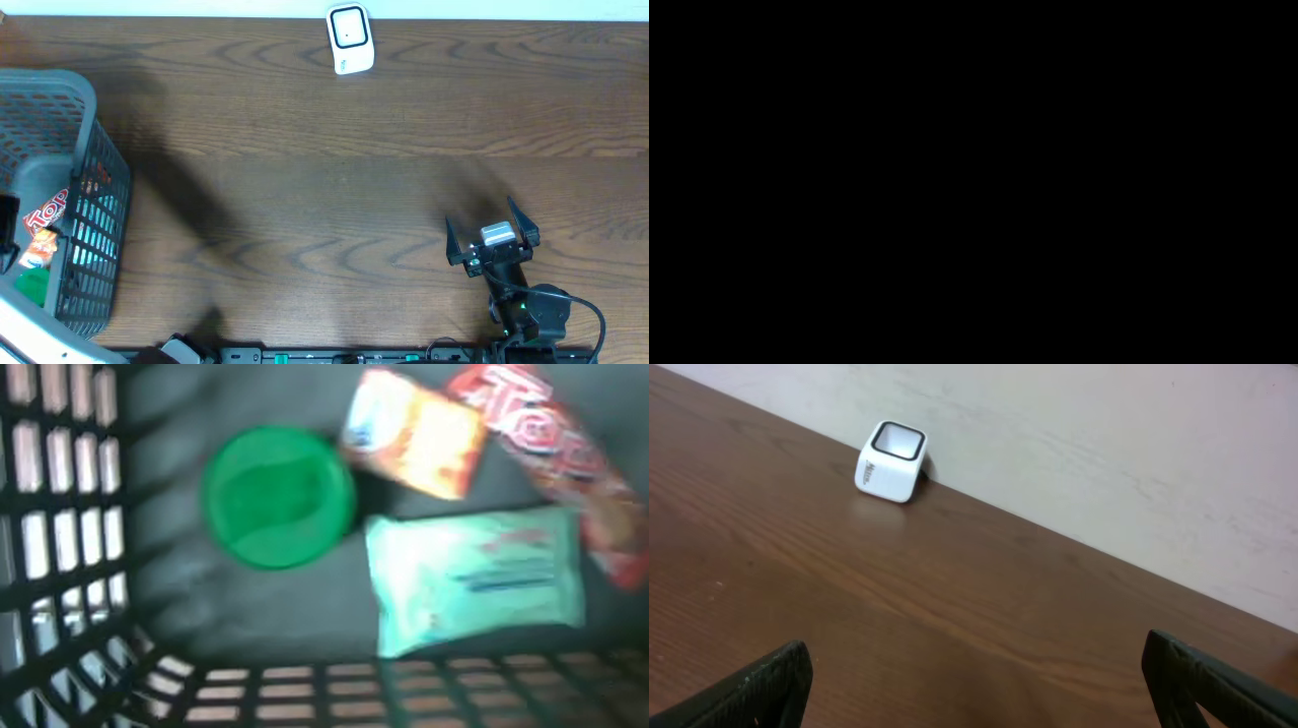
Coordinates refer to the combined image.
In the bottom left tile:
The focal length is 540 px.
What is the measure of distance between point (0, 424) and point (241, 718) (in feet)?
0.512

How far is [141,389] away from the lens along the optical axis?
1.041 ft

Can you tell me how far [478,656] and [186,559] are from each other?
0.608 feet

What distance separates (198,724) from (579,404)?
0.940ft

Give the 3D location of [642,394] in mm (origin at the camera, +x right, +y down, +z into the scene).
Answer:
(205, -98, 323)

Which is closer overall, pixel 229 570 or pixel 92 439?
pixel 92 439

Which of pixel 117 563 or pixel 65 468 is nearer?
pixel 65 468

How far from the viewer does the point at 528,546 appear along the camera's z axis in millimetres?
306

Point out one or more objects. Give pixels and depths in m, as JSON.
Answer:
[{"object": "orange packet", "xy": [415, 430], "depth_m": 0.296}, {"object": "green round lid", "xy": [275, 497], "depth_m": 0.242}, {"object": "teal wipes pack", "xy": [473, 579], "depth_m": 0.306}, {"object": "red snack packet", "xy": [569, 460], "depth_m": 0.309}]

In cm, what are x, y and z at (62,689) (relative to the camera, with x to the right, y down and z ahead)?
(-10.7, 6.0, 23.6)

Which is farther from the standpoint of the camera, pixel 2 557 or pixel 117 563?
pixel 117 563

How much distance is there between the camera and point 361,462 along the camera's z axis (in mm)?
299

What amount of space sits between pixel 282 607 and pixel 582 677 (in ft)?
0.596

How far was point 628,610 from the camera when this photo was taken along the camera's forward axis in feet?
1.076

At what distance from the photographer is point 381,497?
0.327 meters

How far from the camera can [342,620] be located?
0.331 m

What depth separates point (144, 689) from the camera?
278 millimetres

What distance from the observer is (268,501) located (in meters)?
0.242
